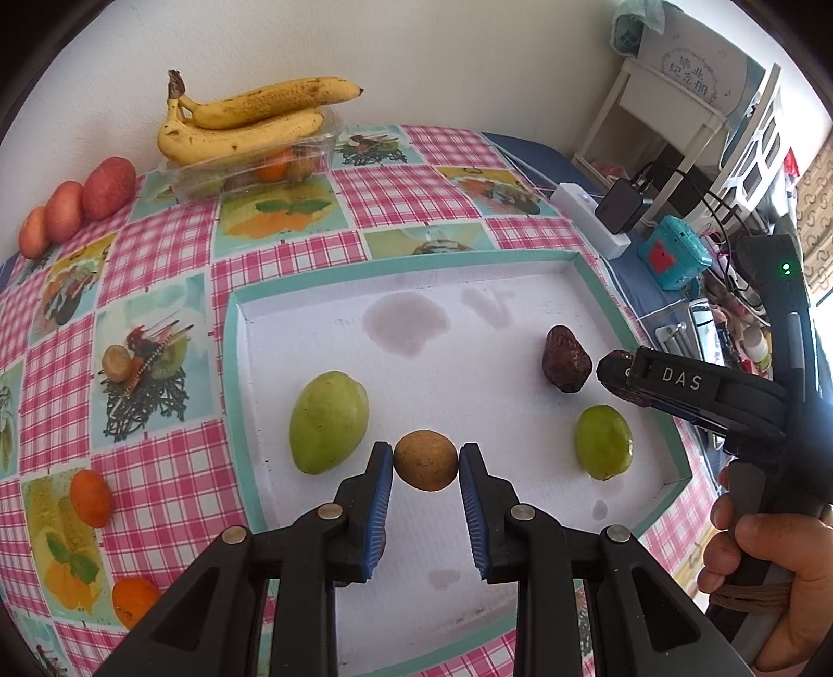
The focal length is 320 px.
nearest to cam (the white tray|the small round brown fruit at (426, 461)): the small round brown fruit
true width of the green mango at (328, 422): 3.7 centimetres
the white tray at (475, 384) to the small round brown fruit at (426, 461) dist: 9.6 centimetres
